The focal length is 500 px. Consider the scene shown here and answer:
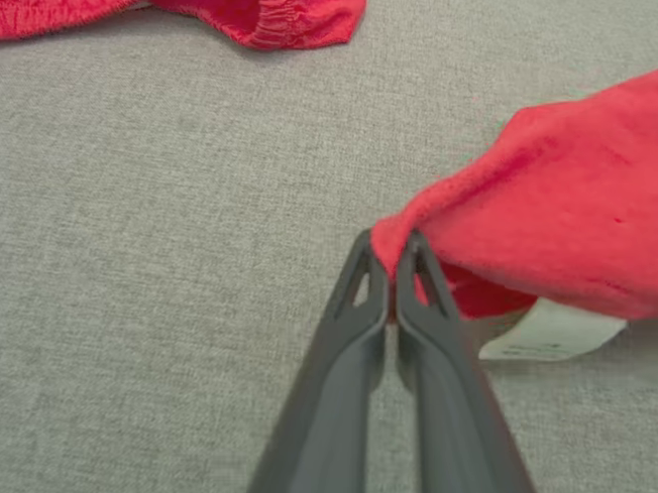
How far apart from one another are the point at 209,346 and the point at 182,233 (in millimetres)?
41

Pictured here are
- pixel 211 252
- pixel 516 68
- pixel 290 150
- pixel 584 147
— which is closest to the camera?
pixel 584 147

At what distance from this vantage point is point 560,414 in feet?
0.475

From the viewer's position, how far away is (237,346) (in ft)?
0.494

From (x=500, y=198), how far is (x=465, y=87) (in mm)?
121

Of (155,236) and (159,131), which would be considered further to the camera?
(159,131)

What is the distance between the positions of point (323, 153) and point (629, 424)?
0.455ft

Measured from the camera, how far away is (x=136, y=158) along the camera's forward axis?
0.184 m

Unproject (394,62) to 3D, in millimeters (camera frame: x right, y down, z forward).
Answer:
(31, -89, 230)

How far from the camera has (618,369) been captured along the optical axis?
0.152 metres

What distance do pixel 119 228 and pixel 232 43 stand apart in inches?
4.35

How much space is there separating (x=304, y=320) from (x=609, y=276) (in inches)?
3.44

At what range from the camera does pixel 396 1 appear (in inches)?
10.58

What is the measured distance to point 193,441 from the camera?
0.139m

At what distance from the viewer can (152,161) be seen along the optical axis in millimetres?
184

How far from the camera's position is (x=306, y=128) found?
7.80 inches

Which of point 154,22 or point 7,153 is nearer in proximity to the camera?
point 7,153

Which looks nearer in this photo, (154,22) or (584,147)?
(584,147)

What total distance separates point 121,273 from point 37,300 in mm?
24

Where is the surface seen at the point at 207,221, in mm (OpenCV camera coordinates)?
(-41, -9, 171)

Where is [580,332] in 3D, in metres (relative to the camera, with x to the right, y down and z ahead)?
(0.067, 0.023, 0.127)

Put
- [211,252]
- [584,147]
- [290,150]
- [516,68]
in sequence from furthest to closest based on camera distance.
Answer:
[516,68]
[290,150]
[211,252]
[584,147]

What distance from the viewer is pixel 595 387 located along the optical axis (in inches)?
5.87
